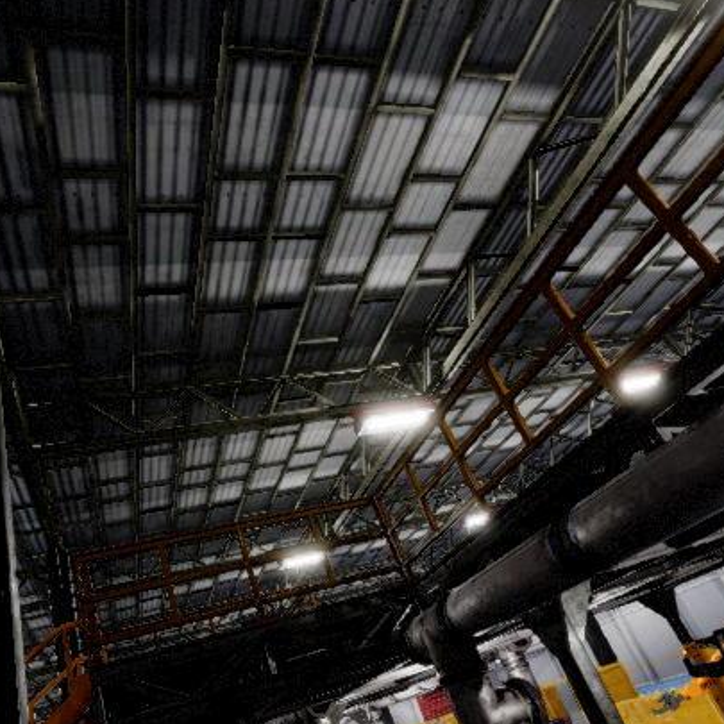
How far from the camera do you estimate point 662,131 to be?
4191mm

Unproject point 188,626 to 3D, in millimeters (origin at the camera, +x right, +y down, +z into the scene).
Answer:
(-7939, 12117, 24008)

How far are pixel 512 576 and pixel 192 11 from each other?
609cm

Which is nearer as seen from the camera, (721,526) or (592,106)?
(721,526)

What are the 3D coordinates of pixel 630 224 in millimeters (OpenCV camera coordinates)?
(4856, -2420, 11805)

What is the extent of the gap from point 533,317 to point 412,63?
7.04m

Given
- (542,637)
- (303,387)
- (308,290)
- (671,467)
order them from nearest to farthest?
(671,467) < (542,637) < (308,290) < (303,387)

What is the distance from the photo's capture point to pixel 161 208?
7.38 meters

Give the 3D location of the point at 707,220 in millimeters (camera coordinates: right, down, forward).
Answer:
(6648, -2622, 12719)

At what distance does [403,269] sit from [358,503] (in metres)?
4.32

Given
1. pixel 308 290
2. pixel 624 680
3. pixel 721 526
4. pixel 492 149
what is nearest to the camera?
pixel 721 526

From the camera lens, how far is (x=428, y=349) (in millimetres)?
11879

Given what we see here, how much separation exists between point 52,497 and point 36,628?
9718mm

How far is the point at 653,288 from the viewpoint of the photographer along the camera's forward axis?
14100 mm

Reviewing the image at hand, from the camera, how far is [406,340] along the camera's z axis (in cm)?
1205

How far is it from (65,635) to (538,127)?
9606mm

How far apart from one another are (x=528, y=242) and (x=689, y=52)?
3052 mm

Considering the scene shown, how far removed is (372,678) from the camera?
8.14m

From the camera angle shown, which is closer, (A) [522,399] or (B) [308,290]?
(B) [308,290]

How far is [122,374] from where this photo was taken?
31.0 feet

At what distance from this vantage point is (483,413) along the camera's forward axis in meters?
16.4

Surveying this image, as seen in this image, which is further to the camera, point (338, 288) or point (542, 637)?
point (338, 288)

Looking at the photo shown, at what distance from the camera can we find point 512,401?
5.51m
